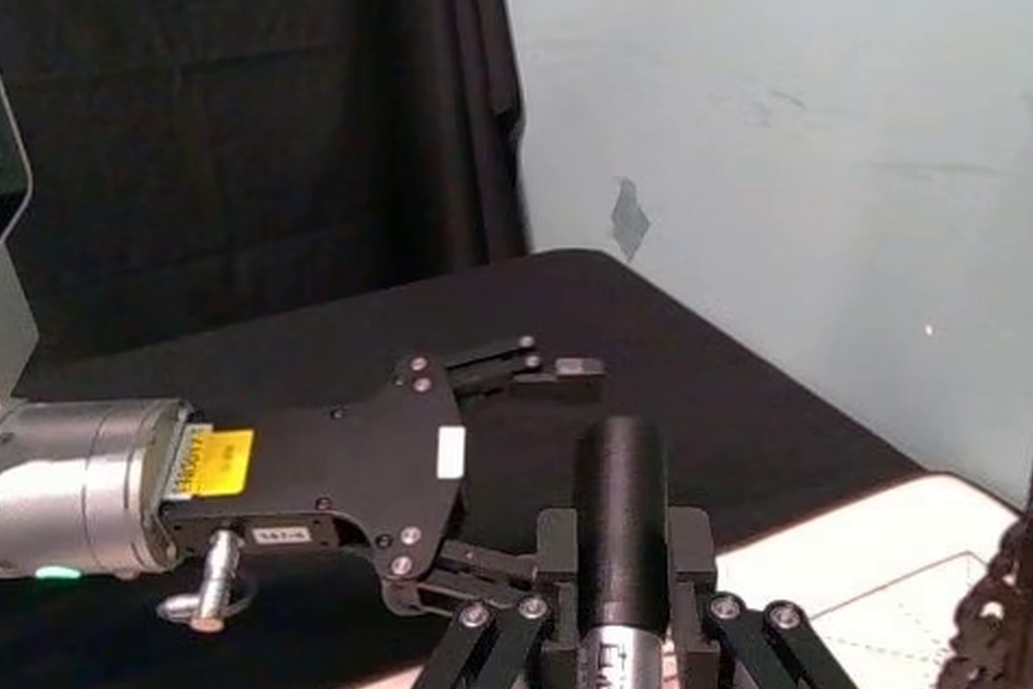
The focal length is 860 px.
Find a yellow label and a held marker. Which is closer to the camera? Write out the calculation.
Yellow label: at (220, 453), depth ≈ 28.2 cm
Held marker: at (625, 494), depth ≈ 15.2 cm
Comparison: 15.2 < 28.2
Closer to the camera: held marker
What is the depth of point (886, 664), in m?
0.35
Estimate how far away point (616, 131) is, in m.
0.72
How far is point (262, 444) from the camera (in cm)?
28.5
